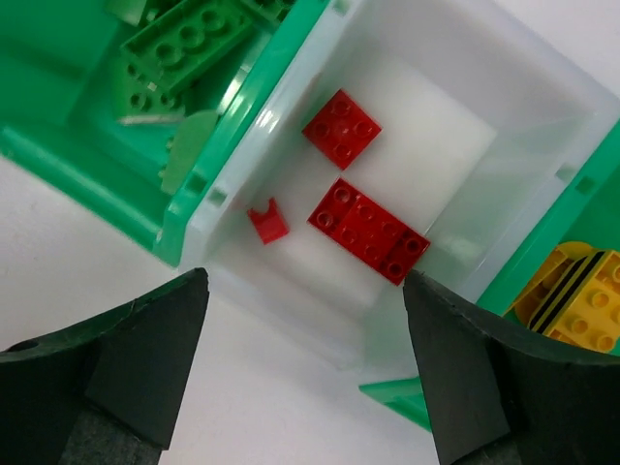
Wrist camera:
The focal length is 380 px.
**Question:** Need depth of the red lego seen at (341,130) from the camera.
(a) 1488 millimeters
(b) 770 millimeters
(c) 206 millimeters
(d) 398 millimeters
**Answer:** c

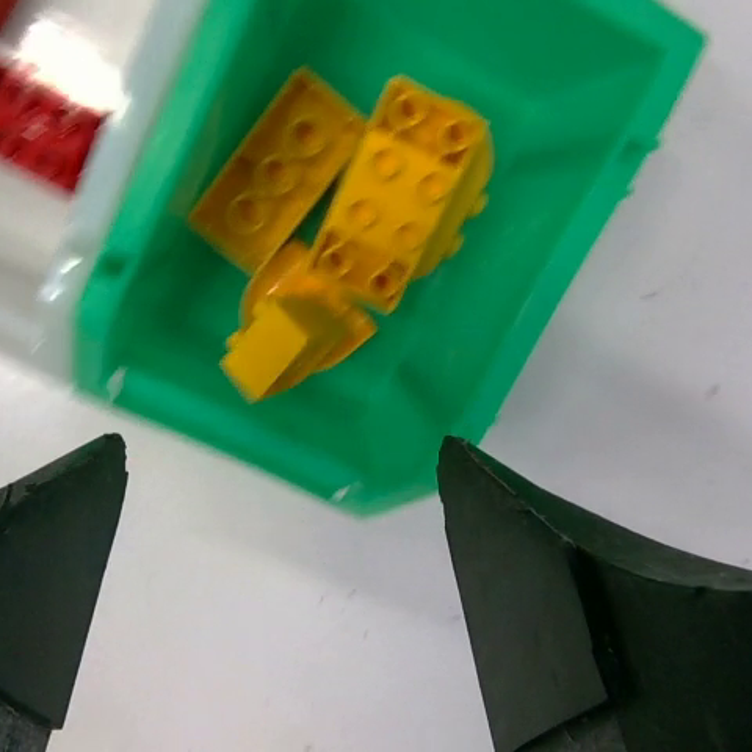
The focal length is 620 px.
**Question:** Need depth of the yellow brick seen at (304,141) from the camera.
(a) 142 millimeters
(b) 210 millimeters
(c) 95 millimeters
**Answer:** b

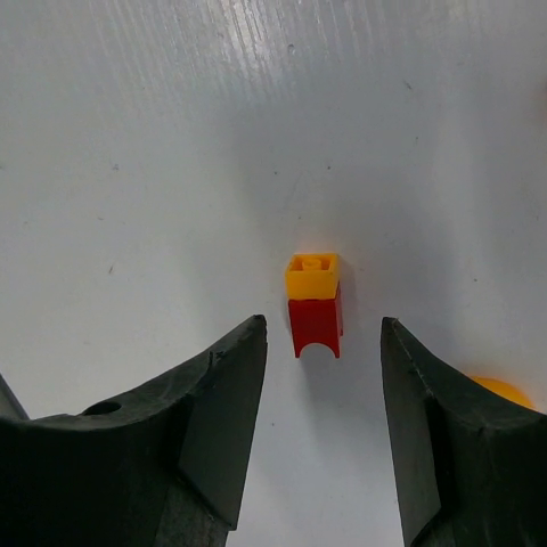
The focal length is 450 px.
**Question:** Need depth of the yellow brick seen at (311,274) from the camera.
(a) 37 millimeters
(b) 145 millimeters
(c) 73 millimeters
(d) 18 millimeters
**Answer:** b

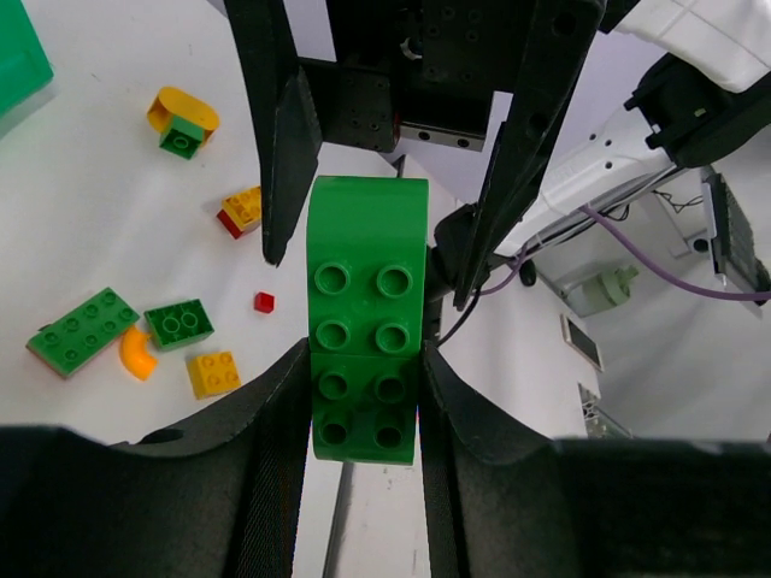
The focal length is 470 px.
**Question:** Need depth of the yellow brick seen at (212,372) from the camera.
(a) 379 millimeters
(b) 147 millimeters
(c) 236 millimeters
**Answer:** a

